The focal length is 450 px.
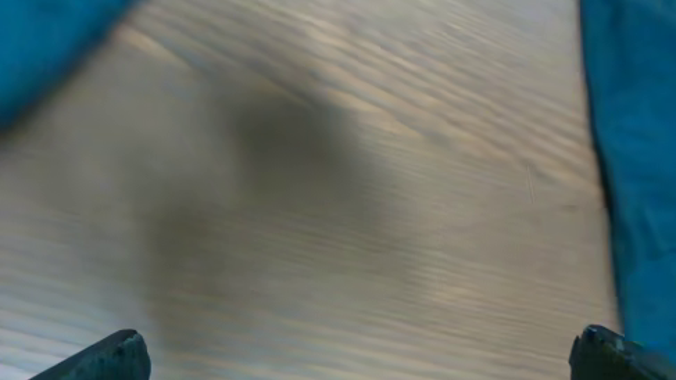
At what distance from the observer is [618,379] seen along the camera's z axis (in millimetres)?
75

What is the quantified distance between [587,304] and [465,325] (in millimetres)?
108

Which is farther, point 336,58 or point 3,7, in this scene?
point 336,58

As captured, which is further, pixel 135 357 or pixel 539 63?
pixel 539 63

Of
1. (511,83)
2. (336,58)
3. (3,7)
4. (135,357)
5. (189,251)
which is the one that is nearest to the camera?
(135,357)

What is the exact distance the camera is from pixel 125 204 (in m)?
0.241

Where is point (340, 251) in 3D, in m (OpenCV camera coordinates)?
(0.002, 0.037, 0.272)

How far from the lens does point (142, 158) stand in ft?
0.822

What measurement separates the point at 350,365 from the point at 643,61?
0.401m

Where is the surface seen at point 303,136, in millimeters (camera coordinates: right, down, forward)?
(-21, -34, 285)

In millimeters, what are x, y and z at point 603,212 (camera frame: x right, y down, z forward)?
(215, 19, 353)

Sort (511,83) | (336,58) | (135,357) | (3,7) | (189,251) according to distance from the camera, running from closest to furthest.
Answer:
1. (135,357)
2. (3,7)
3. (189,251)
4. (336,58)
5. (511,83)

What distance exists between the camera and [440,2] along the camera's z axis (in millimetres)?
358

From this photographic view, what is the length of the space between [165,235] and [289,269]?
0.226 ft

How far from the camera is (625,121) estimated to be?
387 millimetres

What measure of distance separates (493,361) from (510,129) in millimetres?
172

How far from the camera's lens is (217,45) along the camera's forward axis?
0.284 meters

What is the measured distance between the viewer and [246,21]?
0.970 ft

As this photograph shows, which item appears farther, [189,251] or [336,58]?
[336,58]

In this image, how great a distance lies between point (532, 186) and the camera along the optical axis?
33.5 cm

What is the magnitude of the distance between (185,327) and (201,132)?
0.356 ft

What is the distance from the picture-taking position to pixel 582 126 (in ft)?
1.224

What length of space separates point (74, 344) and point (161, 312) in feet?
0.130
